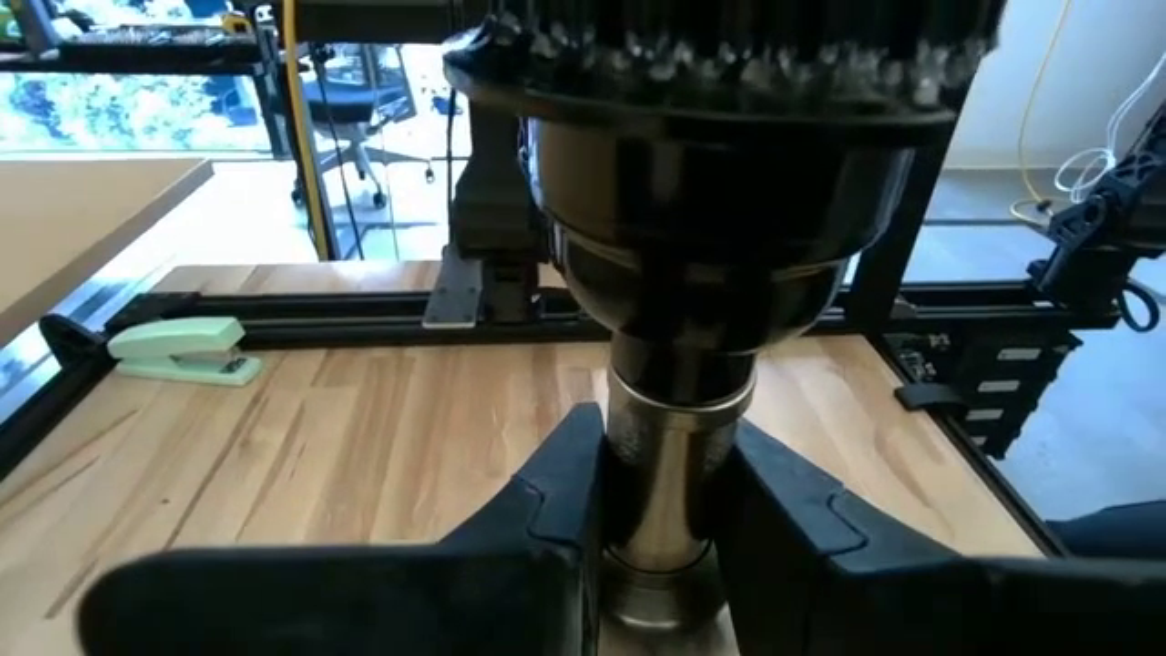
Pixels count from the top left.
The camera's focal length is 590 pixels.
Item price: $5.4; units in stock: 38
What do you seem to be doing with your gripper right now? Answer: Holding a black and metallic cylindrical object
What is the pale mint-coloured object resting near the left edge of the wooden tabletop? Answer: It is a stapler.
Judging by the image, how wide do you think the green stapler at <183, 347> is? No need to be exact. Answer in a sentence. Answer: That'd be about 5 cm.
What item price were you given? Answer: $5.4
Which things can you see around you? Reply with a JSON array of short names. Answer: ["black gripper fingers", "black and metallic cylindrical object", "green stapler", "wooden tabletop", "black metal frame", "office chair", "yellow cable", "white cable", "window"]
